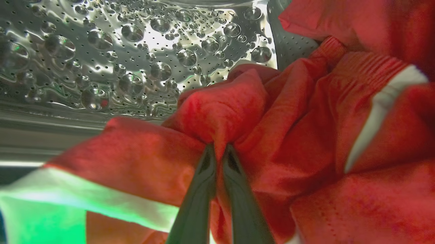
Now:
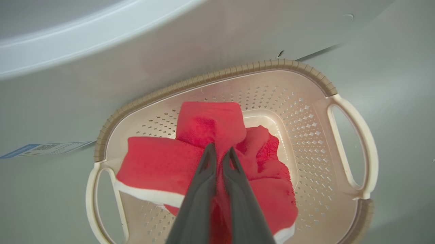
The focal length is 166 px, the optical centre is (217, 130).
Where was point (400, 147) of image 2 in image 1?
out of view
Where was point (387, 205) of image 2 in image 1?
out of view
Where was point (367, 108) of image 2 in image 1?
out of view
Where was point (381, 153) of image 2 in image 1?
out of view
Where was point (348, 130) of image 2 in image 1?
out of view
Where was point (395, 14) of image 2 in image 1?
out of view
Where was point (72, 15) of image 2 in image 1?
out of view
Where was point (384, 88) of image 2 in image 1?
out of view
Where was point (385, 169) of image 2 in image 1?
out of view
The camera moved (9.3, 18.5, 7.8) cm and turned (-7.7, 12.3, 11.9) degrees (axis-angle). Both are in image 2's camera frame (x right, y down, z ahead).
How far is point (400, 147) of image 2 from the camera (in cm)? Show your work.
Same point in image 1: out of view, so can't triangulate
Depth ≈ 34.6 cm
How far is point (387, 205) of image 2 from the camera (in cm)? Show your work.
Same point in image 1: out of view, so can't triangulate
Depth ≈ 33.6 cm
